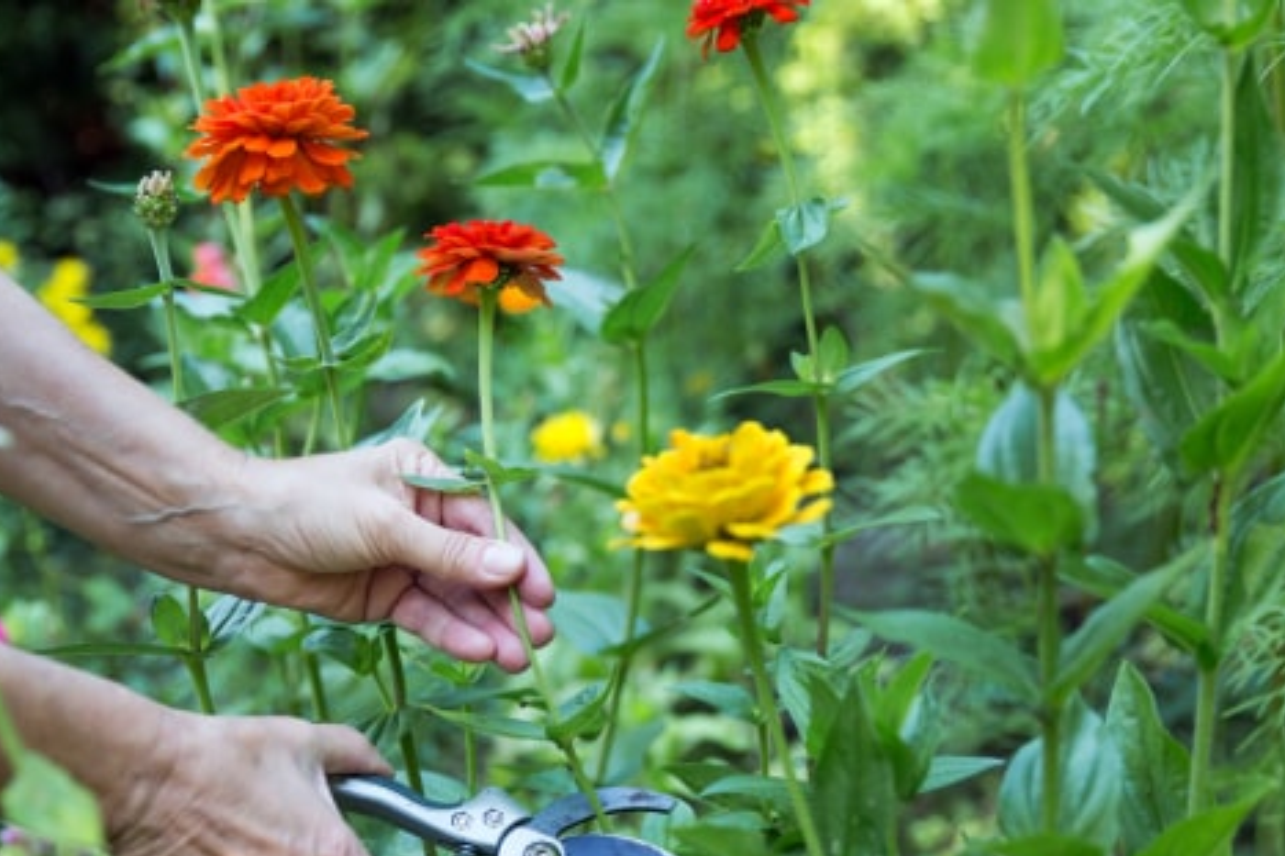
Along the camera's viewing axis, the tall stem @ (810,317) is 120 cm out.
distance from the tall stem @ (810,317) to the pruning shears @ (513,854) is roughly 25 cm
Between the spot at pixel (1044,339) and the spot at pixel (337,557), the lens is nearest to the spot at pixel (1044,339).
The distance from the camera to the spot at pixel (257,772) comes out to 109 cm.
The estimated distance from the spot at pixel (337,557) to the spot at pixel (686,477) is 28 cm.
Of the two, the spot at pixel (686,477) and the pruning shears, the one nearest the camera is the spot at pixel (686,477).
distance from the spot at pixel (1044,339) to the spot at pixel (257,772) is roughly 34 cm
